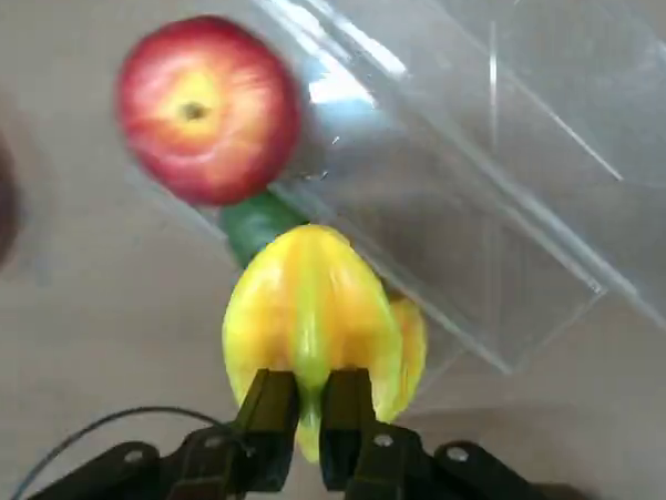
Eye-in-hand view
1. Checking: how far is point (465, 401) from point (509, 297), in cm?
I get 10.8cm.
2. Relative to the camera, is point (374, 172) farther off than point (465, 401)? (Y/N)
N
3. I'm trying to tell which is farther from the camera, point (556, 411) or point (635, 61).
The farther one is point (556, 411).
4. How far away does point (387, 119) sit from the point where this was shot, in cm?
Looks like 31.8cm.
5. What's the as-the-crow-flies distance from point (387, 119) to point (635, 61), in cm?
That's roughly 17.6cm.
